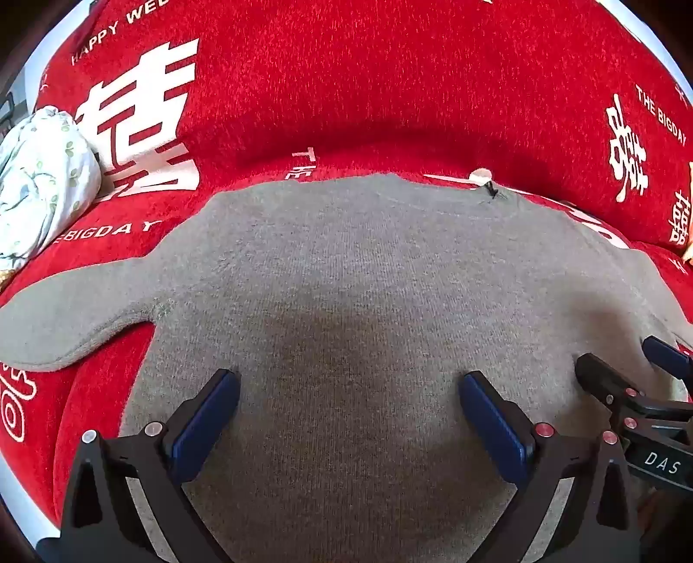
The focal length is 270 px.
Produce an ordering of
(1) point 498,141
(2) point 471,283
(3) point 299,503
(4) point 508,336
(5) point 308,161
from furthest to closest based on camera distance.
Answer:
(5) point 308,161
(1) point 498,141
(2) point 471,283
(4) point 508,336
(3) point 299,503

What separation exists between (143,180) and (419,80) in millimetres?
470

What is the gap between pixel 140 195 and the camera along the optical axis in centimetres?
30.9

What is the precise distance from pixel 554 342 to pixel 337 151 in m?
0.326

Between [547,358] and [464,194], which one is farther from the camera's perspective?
[464,194]

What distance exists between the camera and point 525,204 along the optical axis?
24.3cm

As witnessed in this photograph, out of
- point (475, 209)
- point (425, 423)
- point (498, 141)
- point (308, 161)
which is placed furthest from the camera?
point (308, 161)

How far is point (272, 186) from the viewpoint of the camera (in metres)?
0.238

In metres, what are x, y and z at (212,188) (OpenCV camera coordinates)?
(-0.213, -0.169, 0.351)

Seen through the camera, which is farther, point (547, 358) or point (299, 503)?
point (547, 358)

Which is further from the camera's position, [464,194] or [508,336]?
[464,194]

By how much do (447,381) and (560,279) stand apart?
5.49 inches

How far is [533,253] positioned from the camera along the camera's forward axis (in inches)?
7.12

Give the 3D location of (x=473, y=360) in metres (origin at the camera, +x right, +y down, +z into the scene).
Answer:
(0.059, 0.030, 0.116)

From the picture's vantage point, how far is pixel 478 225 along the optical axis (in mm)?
206

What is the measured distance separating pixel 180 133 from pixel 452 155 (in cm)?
38.4

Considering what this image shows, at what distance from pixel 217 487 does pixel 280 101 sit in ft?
1.179

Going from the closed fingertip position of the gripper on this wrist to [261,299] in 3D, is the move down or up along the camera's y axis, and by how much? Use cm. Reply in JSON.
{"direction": "up", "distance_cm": 3.4}

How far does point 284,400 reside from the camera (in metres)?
0.103

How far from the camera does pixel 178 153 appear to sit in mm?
306

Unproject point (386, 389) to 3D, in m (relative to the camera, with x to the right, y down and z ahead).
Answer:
(0.015, 0.039, 0.107)

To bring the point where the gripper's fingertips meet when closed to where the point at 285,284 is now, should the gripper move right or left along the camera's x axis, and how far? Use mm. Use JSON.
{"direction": "left", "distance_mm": 36}

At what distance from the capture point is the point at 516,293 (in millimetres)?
148

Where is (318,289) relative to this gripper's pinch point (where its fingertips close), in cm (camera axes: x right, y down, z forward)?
(-1.7, -3.9, 1.6)

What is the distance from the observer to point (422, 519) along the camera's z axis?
71 mm

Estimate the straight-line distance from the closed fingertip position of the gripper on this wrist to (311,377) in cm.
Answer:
2.6

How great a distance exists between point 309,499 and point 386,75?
368 mm
